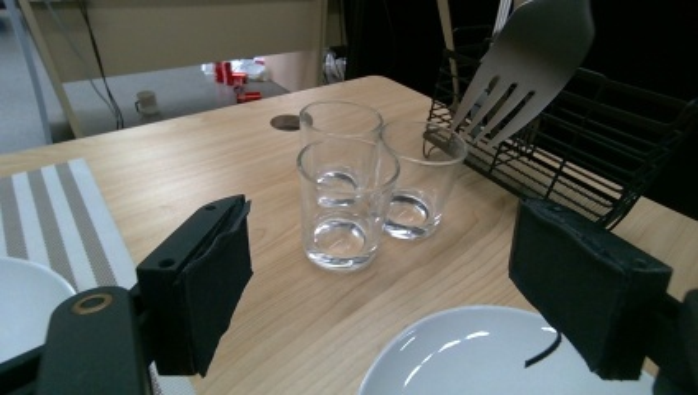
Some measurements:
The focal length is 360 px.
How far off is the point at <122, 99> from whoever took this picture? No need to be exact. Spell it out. one hundred ninety-four centimetres
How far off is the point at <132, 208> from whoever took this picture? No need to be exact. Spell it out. thirty-two centimetres
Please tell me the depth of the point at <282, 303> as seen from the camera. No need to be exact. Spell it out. twenty-six centimetres
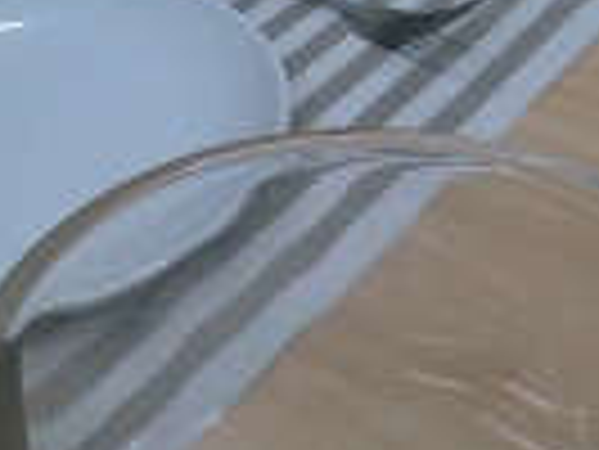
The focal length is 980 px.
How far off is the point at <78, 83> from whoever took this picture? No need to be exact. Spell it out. thirty-eight centimetres
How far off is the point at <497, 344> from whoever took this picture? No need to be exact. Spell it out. thirteen centimetres
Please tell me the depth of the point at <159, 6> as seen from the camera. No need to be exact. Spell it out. thirty-nine centimetres
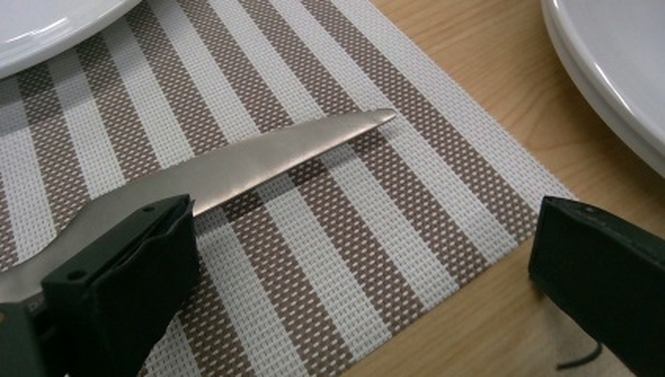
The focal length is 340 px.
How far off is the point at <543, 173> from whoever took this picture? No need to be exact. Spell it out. eleven centimetres
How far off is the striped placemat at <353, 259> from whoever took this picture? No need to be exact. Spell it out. ten centimetres
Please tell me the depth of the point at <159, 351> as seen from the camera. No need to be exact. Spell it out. nine centimetres
